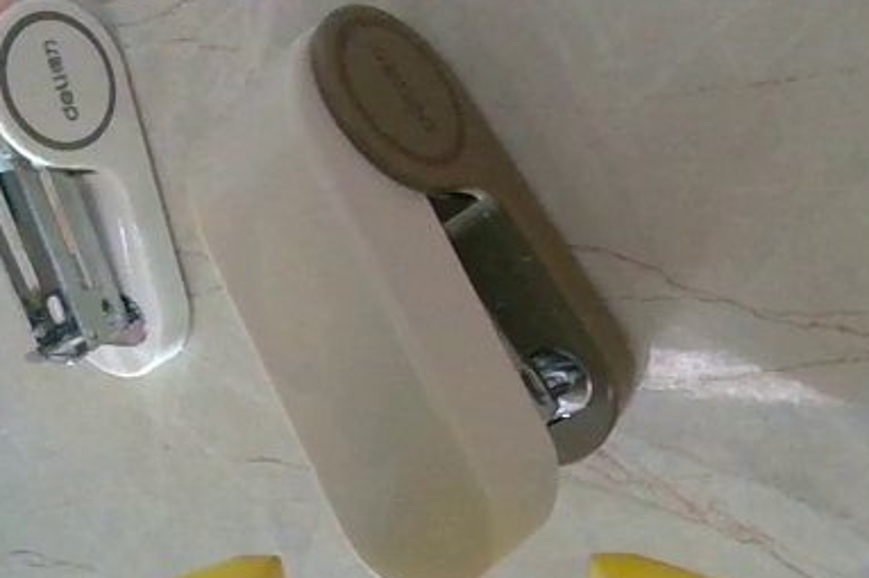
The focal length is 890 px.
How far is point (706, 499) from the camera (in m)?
0.12
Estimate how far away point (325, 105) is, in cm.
9.9
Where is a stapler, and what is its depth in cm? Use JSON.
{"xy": [443, 354], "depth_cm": 9.3}
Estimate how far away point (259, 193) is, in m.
0.10
